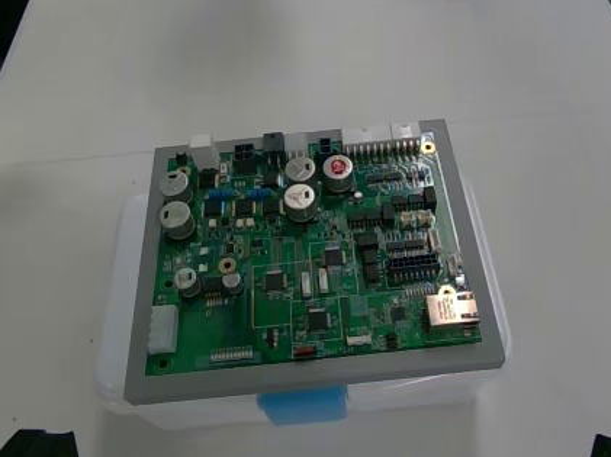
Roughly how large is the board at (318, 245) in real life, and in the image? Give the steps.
Real size ≈ 17.1 cm
Edge pixels: (157, 260), (456, 234)
Size in the image = √((456 - 157)² + (260 - 234)²) = 300 px
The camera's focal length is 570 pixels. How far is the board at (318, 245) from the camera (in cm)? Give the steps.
Depth = focal length × real size / size in the image = 570 × 17.1 / 300 = 32.5 cm
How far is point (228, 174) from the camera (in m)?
0.36
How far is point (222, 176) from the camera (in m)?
0.36
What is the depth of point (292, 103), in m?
0.59
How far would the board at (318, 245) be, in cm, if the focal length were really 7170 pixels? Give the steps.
Depth = focal length × real size / size in the image = 7170 × 17.1 / 300 = 408.7 cm
